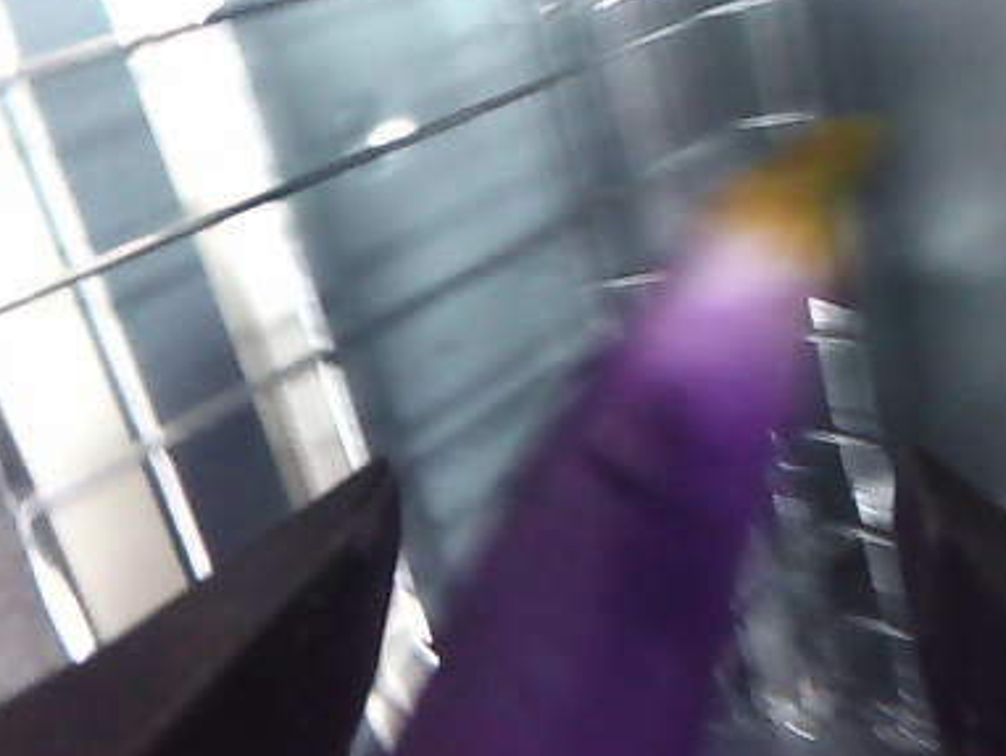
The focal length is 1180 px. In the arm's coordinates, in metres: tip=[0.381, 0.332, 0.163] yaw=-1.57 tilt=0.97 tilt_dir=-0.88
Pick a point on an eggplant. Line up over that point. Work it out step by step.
Eggplant: at (625, 557)
Spot straight below the gripper: (68, 458)
Offset right in the image: about 0.032 m
Offset up in the image: about -0.011 m
Image right, in the arm's axes = (cos(yaw), sin(yaw)) = (cos(-1.57), sin(-1.57)) = (0.001, -1.000)
Image up, in the arm's axes = (-sin(yaw), cos(yaw)) = (1.000, 0.001)
Move = offset right * image right + offset up * image up = 0.032 * (0.001, -1.000) + (-0.011) * (1.000, 0.001) = (-0.011, -0.032) m
Target = tip + move = (0.381, 0.332) + (-0.011, -0.032) = (0.370, 0.300) m
Length of the move = sqrt((-0.011)^2 + (-0.032)^2) = 0.034 m
Lined up before moving (within 0.02 m)? 0.034 >= 0.02, so no
